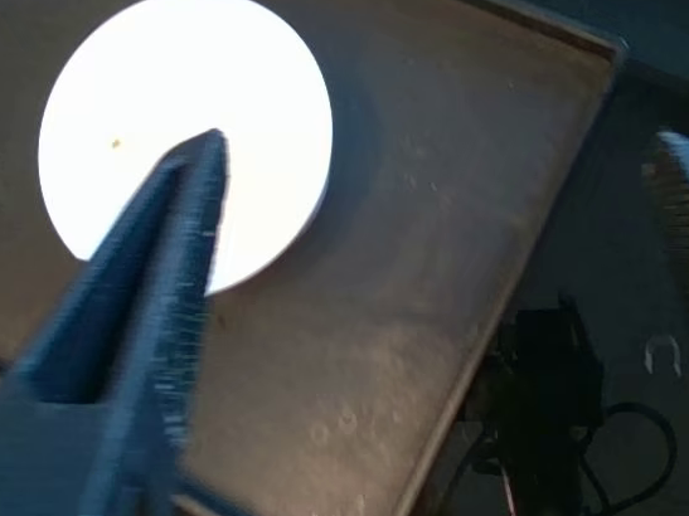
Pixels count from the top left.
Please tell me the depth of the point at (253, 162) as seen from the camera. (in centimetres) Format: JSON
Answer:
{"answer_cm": 33}
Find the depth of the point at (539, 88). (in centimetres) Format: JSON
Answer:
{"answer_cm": 34}
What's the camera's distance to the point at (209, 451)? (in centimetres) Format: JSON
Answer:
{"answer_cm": 35}
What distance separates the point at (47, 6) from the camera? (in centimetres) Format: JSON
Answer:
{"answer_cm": 40}
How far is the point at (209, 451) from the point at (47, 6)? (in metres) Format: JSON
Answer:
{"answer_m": 0.23}
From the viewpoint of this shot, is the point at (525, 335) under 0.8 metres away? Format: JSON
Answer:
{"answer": true}
